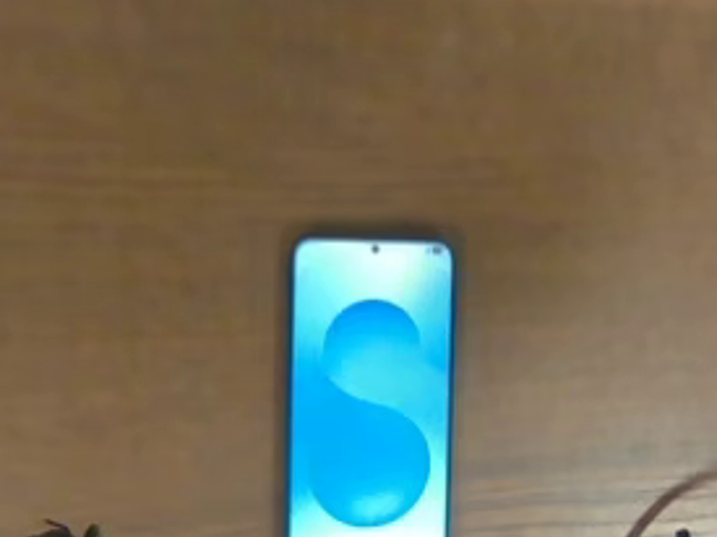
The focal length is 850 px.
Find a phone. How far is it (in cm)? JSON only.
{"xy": [371, 290], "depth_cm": 38.3}
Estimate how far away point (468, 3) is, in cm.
40.0
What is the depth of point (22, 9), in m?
0.351
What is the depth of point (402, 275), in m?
0.386
